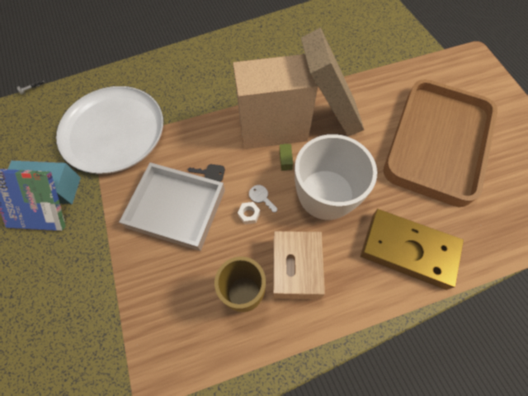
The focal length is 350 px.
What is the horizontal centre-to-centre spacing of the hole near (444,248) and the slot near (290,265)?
19.5 cm
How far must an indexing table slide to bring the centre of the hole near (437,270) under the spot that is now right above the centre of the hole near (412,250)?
3.6 cm
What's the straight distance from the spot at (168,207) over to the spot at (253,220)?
12.0 cm
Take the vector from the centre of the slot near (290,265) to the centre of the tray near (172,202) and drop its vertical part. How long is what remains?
17.8 cm
